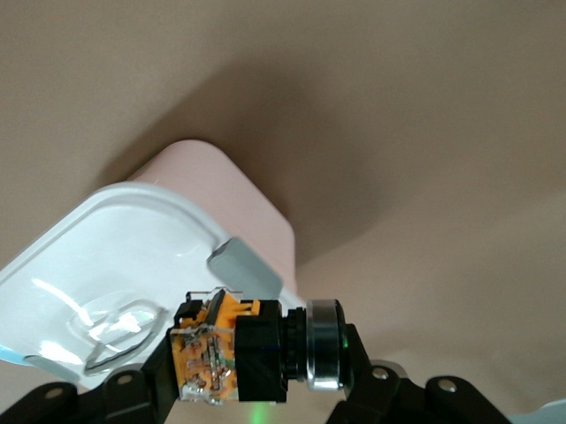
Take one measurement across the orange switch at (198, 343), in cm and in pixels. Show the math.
Real span: about 2.6 cm
Opposite edges: (170, 336), (233, 352)
Span in the image = sqrt((233 - 170)^2 + (352 - 336)^2) = 65 px
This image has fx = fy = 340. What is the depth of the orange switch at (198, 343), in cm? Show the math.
Depth = focal length * real span / span in the image = 340 * 2.6 / 65 = 13.6 cm
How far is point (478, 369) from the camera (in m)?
0.593
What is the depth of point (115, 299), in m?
0.311
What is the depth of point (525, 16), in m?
0.278
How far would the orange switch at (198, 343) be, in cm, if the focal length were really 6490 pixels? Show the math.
Depth = focal length * real span / span in the image = 6490 * 2.6 / 65 = 259.6 cm
